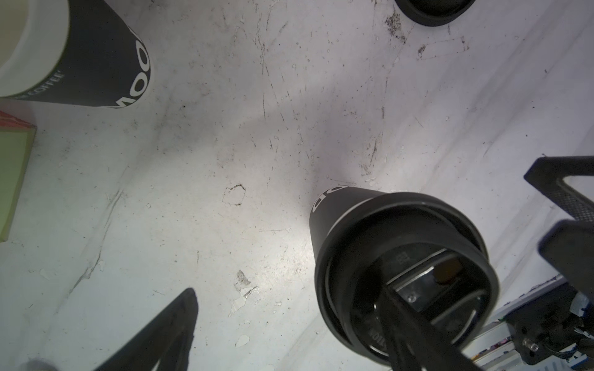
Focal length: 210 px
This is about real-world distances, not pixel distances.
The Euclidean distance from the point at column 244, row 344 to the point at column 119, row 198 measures 7.7 in.
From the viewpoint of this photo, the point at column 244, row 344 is 9.2 in away.
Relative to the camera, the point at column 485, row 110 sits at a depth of 8.5 in.
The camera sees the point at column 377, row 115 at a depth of 8.2 in.
